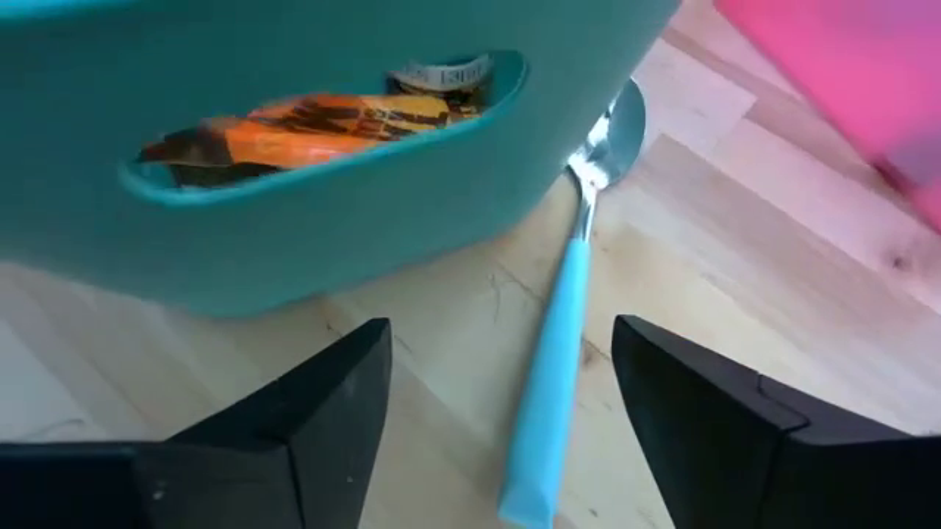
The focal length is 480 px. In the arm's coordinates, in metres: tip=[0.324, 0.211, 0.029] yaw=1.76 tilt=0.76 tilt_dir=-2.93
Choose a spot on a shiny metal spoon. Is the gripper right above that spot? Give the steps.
Shiny metal spoon: at (603, 159)
Spot straight below the gripper: (506, 377)
Offset right in the picture ≈ 0.039 m
Offset up in the picture ≈ 0.080 m
Picture right, in the arm's axes = (cos(yaw), sin(yaw)) = (cos(1.76), sin(1.76)) = (-0.188, 0.982)
Picture up, in the arm's axes = (-sin(yaw), cos(yaw)) = (-0.982, -0.188)
Move = offset right · picture right + offset up · picture up = 0.039 · (-0.188, 0.982) + 0.080 · (-0.982, -0.188) = (-0.086, 0.023) m
Goal = tip + move = (0.324, 0.211) + (-0.086, 0.023) = (0.238, 0.234) m
Distance to move = √((-0.086)² + 0.023²) = 0.089 m
Lined up (within 0.02 m)? 0.089 ≥ 0.02, so no
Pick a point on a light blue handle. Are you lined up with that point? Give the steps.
Light blue handle: at (544, 419)
Spot straight below the gripper: (506, 377)
Offset right in the picture ≈ 0.010 m
Offset up in the picture ≈ -0.013 m
Picture right, in the arm's axes = (cos(yaw), sin(yaw)) = (cos(1.76), sin(1.76)) = (-0.188, 0.982)
Picture up, in the arm's axes = (-sin(yaw), cos(yaw)) = (-0.982, -0.188)
Move = offset right · picture right + offset up · picture up = 0.010 · (-0.188, 0.982) + (-0.013) · (-0.982, -0.188) = (0.011, 0.012) m
Goal = tip + move = (0.324, 0.211) + (0.011, 0.012) = (0.335, 0.223) m
Distance to move = √(0.011² + 0.012²) = 0.016 m
Lined up (within 0.02 m)? 0.016 < 0.02, so yes
